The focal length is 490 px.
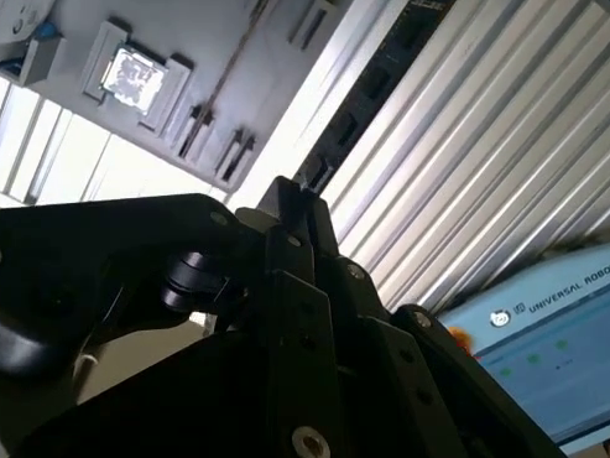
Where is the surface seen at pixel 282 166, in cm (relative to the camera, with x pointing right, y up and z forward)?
(-1.8, 4.9, 38.4)

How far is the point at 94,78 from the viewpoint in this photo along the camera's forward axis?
12.97 inches

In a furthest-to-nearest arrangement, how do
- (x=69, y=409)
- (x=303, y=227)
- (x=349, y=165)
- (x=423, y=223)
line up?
(x=423, y=223)
(x=349, y=165)
(x=303, y=227)
(x=69, y=409)

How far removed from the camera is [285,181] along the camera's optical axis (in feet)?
0.51

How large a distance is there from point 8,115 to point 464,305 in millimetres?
396

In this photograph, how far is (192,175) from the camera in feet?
1.24

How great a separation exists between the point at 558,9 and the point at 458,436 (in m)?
0.36

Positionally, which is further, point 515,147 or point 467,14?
point 515,147

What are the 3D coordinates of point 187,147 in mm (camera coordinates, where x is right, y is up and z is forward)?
(-83, 57, 342)

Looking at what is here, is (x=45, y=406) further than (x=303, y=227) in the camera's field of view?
No

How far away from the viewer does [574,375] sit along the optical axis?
0.46 m

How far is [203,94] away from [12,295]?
0.988 feet

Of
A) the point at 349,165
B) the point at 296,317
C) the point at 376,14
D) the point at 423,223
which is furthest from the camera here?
the point at 423,223

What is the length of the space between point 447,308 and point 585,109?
198 millimetres

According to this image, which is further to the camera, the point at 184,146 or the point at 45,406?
the point at 184,146

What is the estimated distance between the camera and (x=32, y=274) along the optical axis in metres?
0.07

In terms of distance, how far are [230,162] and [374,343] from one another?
283 millimetres

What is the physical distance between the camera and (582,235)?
430 millimetres

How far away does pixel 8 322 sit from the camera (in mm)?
61

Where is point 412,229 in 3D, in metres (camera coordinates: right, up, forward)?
(0.090, 0.000, 0.416)

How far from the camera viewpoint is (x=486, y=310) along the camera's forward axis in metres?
0.42

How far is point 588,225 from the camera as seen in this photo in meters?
0.42

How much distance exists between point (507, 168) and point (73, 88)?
335mm
